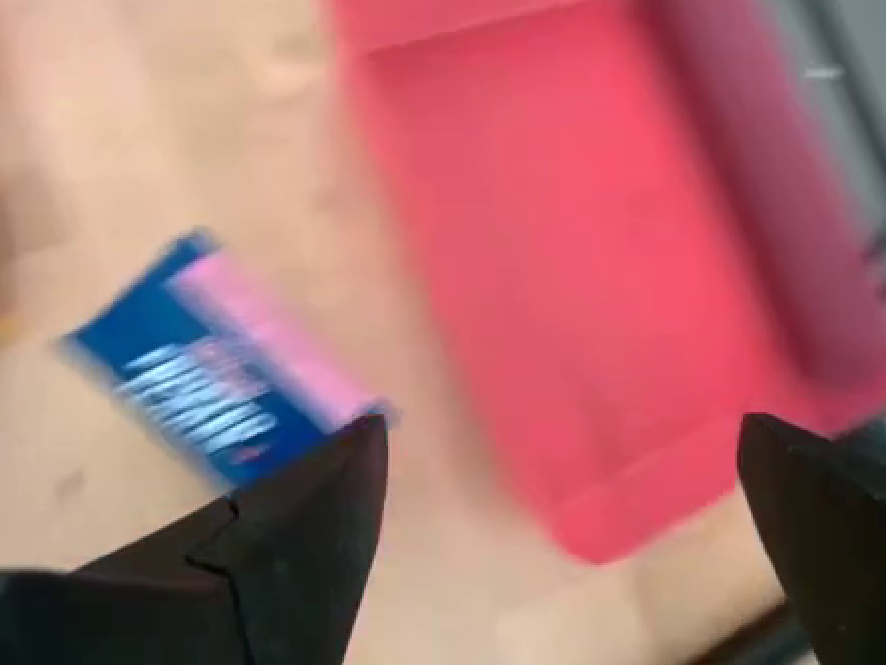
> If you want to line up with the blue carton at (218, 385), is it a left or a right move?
Left.
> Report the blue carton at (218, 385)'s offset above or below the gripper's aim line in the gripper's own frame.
Down 54 mm.
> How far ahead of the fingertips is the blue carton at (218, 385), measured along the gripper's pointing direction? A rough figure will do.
136 mm.
